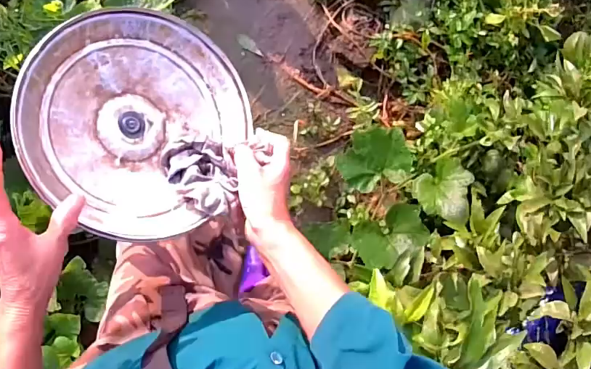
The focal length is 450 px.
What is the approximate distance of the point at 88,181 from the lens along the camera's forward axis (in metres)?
0.42

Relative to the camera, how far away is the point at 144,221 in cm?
43.5

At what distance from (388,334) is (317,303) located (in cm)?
7.6

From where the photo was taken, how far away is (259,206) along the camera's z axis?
1.462 feet

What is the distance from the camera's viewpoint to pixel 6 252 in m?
0.30

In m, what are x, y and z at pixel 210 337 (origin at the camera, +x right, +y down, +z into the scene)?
(-0.077, 0.152, 0.418)

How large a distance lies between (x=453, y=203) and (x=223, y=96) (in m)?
0.63

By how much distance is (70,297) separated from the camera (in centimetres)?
102.1

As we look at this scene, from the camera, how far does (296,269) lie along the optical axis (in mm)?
421

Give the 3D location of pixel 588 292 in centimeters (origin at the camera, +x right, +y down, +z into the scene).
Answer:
(35.4, 13.2, 43.2)

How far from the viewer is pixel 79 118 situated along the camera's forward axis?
0.42 meters

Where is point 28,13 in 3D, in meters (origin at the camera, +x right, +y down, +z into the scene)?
(-0.642, -0.420, 0.893)

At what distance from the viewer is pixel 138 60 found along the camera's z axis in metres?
0.47

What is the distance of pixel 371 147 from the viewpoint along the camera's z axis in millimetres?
1082
